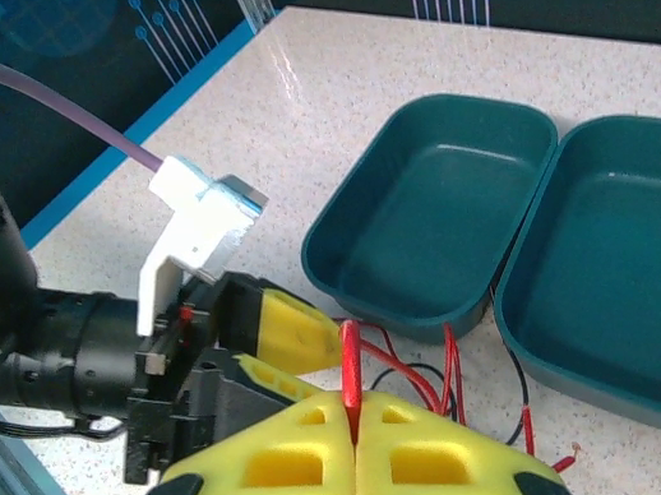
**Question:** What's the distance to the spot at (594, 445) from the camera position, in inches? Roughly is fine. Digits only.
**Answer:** 13

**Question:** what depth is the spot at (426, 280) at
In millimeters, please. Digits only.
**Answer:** 449

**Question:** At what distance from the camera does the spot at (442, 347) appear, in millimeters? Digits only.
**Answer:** 412

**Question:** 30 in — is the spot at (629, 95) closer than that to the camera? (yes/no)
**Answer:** Yes.

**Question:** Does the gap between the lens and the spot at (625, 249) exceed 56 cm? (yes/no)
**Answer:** No.

